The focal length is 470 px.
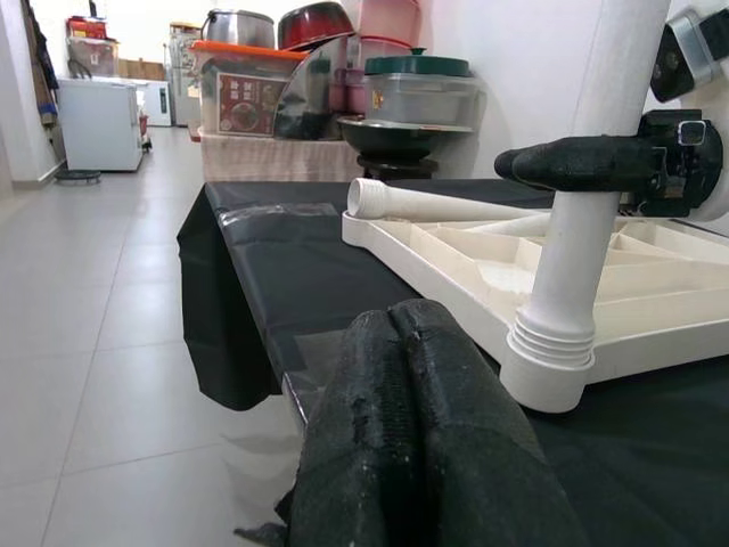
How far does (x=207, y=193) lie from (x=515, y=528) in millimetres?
823

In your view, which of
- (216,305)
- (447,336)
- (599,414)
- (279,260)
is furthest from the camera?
(216,305)

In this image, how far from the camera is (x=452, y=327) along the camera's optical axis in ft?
0.283

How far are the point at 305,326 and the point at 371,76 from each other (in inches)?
45.27

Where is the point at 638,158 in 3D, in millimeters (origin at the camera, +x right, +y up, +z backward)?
(135, 57, -238)

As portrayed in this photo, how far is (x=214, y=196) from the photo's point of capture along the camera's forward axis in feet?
2.507

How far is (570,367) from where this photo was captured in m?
0.285

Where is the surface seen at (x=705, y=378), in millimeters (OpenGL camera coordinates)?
(252, -83, -355)

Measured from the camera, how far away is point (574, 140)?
224mm

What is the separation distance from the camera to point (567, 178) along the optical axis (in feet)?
0.784

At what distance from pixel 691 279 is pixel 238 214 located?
55.2cm

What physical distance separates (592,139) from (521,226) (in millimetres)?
366

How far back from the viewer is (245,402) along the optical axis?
1.053 m

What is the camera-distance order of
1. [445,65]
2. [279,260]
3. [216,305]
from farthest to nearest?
1. [445,65]
2. [216,305]
3. [279,260]

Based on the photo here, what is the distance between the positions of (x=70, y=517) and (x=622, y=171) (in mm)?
1165

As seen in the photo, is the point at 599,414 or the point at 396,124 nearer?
the point at 599,414

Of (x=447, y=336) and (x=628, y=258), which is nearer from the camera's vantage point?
(x=447, y=336)

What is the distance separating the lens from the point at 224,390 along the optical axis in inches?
40.71

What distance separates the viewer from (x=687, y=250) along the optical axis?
23.50 inches

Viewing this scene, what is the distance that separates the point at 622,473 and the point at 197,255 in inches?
31.82

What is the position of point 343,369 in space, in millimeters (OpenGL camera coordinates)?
(-5, -17, -77)

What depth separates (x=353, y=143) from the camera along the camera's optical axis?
1.389m
